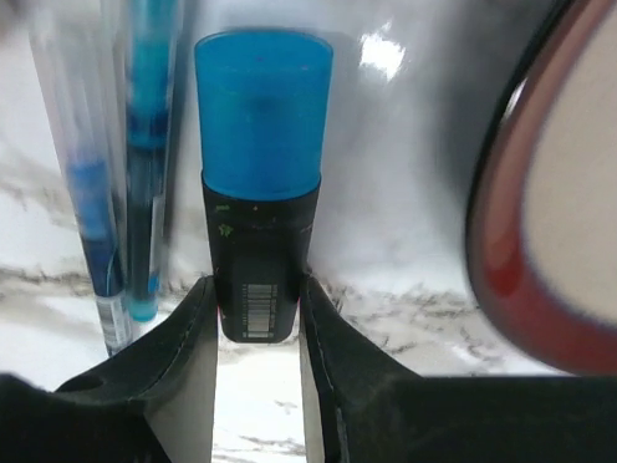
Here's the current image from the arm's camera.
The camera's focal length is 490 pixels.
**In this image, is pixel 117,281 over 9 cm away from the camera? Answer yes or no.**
yes

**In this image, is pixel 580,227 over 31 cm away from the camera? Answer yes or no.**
no

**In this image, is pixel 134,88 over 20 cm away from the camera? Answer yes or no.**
no

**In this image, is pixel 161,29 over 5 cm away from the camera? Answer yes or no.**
yes

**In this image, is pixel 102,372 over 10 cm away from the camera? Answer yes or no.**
no

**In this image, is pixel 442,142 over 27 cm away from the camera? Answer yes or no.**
no

